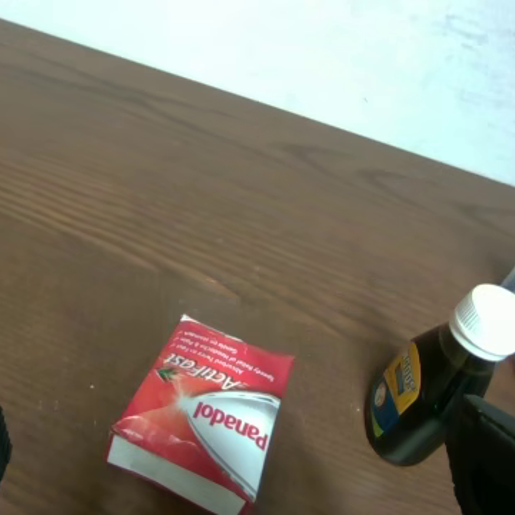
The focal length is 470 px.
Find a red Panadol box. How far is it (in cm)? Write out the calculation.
Location: (192, 429)
Edges: (137, 390), (271, 441)
Span in pixels = √((271 - 137)² + (441 - 390)²) = 143 px
Actual span ≈ 6.9 cm
Depth = focal length × actual span / span in pixels = 470 × 6.9 / 143 = 22.7 cm
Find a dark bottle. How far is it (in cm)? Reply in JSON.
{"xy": [439, 371], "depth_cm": 22.3}
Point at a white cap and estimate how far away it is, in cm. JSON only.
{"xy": [494, 324], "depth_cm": 20.2}
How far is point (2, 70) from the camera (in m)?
0.51
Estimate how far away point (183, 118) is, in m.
0.52
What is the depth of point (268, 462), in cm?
24.8
